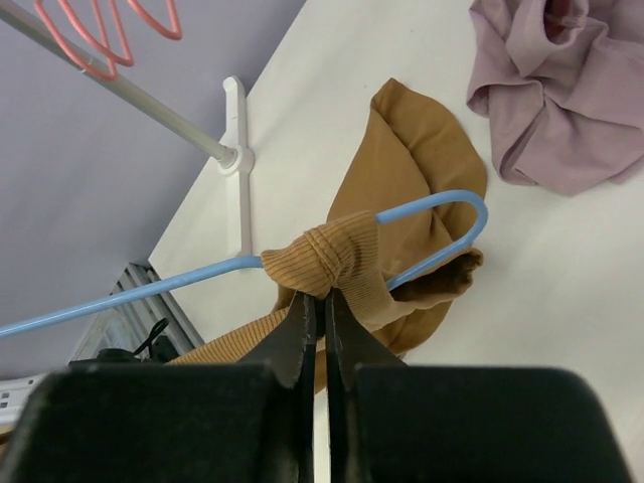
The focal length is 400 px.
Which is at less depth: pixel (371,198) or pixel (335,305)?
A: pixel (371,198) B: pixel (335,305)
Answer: B
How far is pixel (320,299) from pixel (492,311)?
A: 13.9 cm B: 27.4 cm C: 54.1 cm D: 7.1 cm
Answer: B
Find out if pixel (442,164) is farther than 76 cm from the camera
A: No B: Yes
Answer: A
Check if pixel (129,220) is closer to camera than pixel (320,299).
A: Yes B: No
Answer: B
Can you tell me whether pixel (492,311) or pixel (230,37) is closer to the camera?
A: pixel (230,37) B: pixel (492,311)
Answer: B
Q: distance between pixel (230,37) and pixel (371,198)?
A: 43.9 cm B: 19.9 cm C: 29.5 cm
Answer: A
